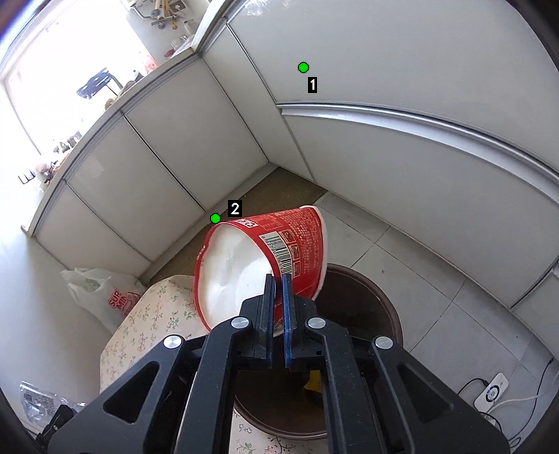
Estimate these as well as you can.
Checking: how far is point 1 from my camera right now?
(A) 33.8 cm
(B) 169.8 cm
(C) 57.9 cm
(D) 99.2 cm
(A) 33.8 cm
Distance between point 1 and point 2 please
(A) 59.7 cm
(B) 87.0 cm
(B) 87.0 cm
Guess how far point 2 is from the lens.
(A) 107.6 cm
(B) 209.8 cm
(A) 107.6 cm
